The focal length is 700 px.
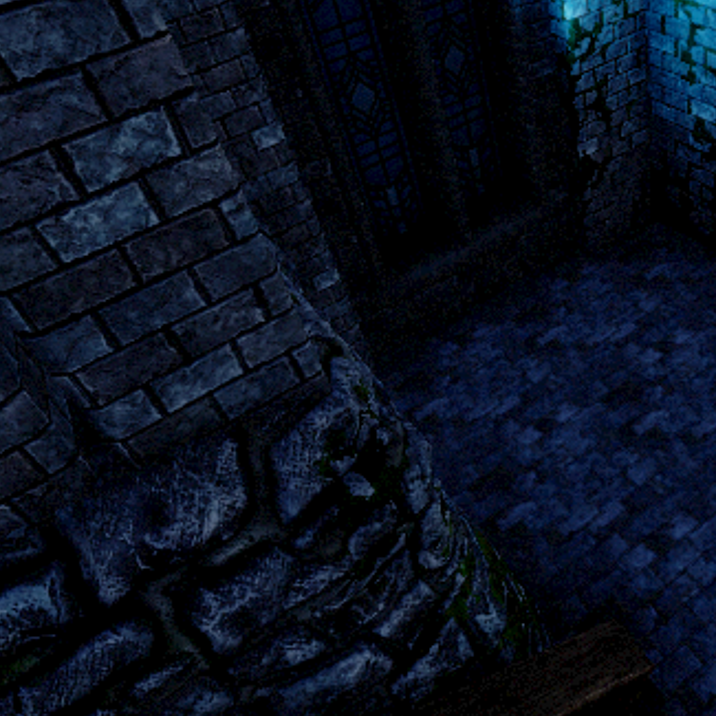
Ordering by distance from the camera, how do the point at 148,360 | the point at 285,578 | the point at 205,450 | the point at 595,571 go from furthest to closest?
the point at 595,571, the point at 285,578, the point at 205,450, the point at 148,360

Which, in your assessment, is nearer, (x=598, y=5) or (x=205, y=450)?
(x=205, y=450)

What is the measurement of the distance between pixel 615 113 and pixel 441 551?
517 cm

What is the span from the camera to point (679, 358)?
653cm

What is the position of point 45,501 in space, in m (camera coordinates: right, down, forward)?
(-1.10, 0.50, 2.94)

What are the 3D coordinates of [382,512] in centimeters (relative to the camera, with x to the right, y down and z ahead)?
(14, 70, 342)

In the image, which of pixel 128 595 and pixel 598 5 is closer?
pixel 128 595

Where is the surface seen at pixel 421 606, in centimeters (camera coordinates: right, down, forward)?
(37, 128, 387)

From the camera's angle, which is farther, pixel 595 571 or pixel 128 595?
pixel 595 571

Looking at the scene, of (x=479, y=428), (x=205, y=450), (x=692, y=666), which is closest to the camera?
(x=205, y=450)

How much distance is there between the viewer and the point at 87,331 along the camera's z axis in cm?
260

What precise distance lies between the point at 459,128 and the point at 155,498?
518cm

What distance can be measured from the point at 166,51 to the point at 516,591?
152 inches

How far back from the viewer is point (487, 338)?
7.51 meters

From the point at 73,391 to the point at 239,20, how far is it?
11.2 feet

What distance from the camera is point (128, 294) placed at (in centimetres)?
258

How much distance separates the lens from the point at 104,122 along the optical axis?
2222 millimetres

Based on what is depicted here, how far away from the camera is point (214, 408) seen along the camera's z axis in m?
3.01

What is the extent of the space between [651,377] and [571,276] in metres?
1.76

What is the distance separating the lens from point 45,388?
2.94 metres

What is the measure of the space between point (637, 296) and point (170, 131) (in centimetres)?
614

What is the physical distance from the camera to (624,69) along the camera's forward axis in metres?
6.54

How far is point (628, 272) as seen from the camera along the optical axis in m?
7.55
